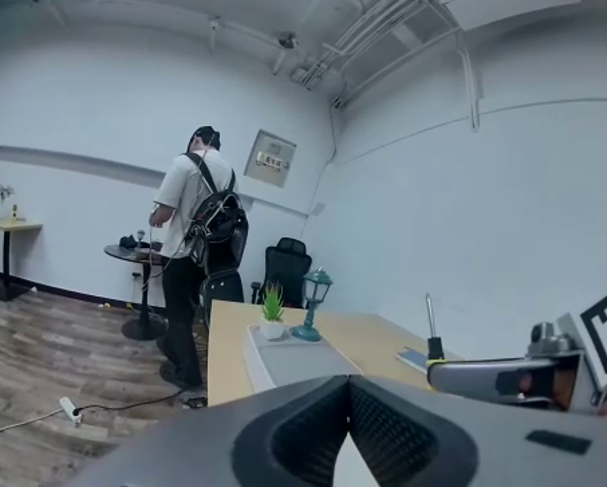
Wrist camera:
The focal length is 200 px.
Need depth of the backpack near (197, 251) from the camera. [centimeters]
103.2 cm

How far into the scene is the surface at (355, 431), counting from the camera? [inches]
2.8 in

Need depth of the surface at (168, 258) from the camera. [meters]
1.086 m

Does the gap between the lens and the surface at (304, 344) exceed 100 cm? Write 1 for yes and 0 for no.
0

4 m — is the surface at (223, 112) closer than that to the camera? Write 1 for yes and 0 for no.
1

